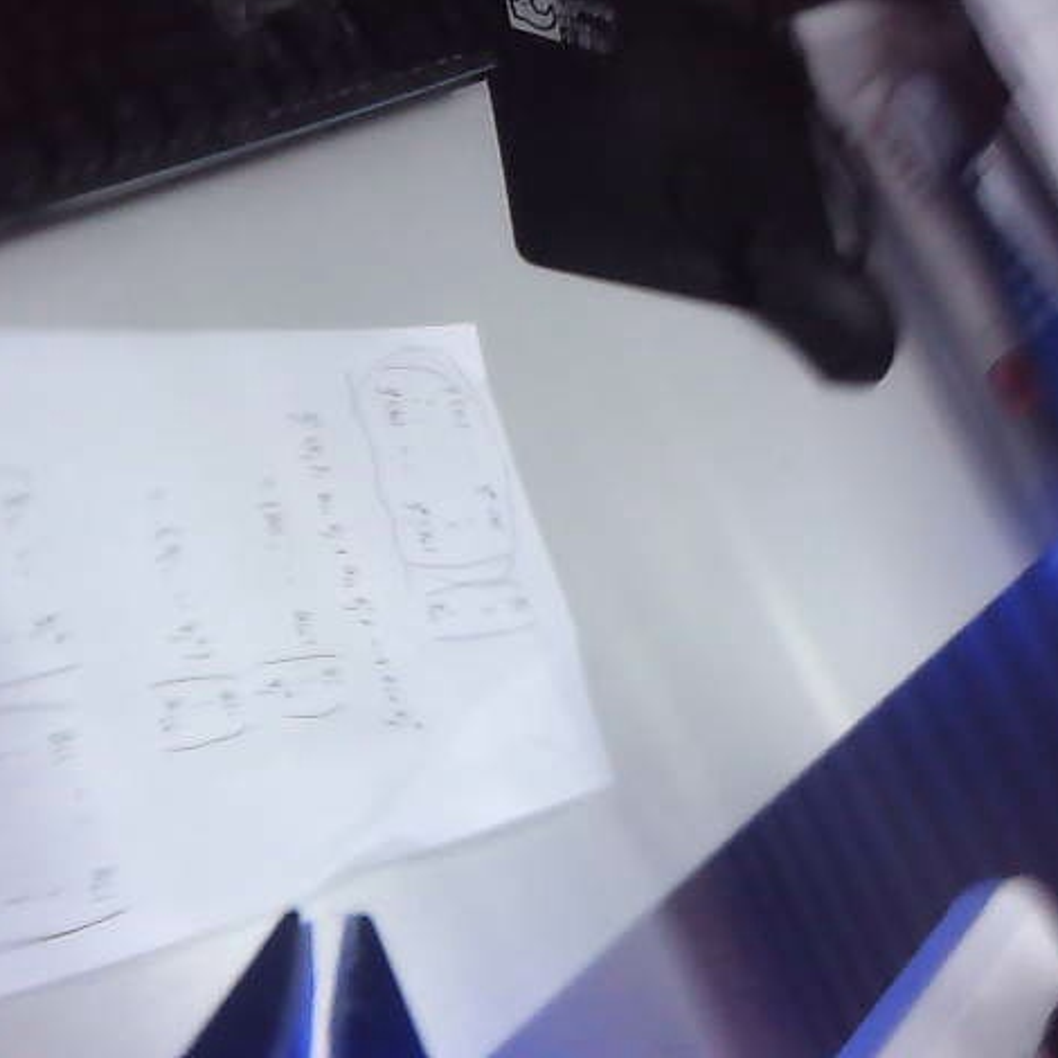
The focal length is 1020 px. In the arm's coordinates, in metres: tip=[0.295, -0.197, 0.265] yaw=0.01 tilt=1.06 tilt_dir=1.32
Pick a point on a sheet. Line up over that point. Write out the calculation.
Sheet: pixel (136, 631)
Going straight down, the gripper lands at: (29, 1019)
Error right in the image ≈ 0.010 m
Error up in the image ≈ 0.117 m
Image right, in the arm's axes = (cos(yaw), sin(yaw)) = (cos(0.01), sin(0.01)) = (1.000, 0.010)
Image up, in the arm's axes = (-sin(yaw), cos(yaw)) = (-0.010, 1.000)
Move = error right · image right + error up · image up = 0.010 · (1.000, 0.010) + 0.117 · (-0.010, 1.000) = (0.009, 0.117) m
New position = tip + move = (0.295, -0.197) + (0.009, 0.117) = (0.304, -0.080) m
Length of the move = √(0.009² + 0.117²) = 0.117 m
Lined up before moving (within 0.02 m)? 0.117 ≥ 0.02, so no
